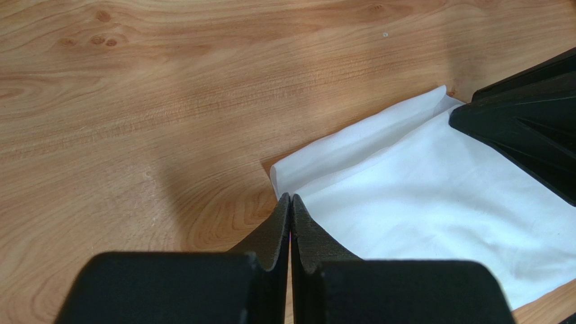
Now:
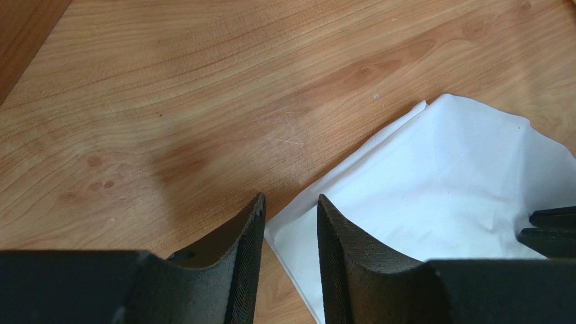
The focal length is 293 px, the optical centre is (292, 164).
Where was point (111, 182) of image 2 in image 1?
[114, 42]
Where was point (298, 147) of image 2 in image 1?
[304, 61]
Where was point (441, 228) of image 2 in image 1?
[436, 186]
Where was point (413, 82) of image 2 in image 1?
[423, 32]
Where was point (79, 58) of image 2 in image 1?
out of view
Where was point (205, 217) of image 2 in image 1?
[200, 104]
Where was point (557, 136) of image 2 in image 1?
hidden
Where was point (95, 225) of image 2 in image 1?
[88, 80]
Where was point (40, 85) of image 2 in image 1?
out of view
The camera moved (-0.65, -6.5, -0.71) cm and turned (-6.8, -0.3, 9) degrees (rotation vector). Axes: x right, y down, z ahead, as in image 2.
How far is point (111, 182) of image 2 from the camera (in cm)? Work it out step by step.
In image 1: (114, 42)
Lens distortion: small
Corrected for the turn = (114, 42) rotated by (6.8, 0.3, -9) degrees = (86, 31)
Parallax in y = 31 − 182 = -151 px
Pixels from centre = 31 − 164 = -133 px
Depth = (focal length × move down − pixels from centre × move ahead) / parallax = (293 × (-6.5) − (-133) × (-0.71)) / (-151) = (-1904.5 − 94.43) / (-151) = -1998.93 / (-151) = 13.2 cm
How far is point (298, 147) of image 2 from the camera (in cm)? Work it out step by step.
In image 1: (304, 61)
Lens distortion: small
Corrected for the turn = (304, 61) rotated by (6.8, 0.3, -9) degrees = (286, 19)
Parallax in y = 19 − 147 = -128 px
Pixels from centre = 19 − 164 = -145 px
Depth = (focal length × move down − pixels from centre × move ahead) / parallax = (293 × (-6.5) − (-145) × (-0.71)) / (-128) = (-1904.5 − 102.95) / (-128) = -2007.45 / (-128) = 15.7 cm
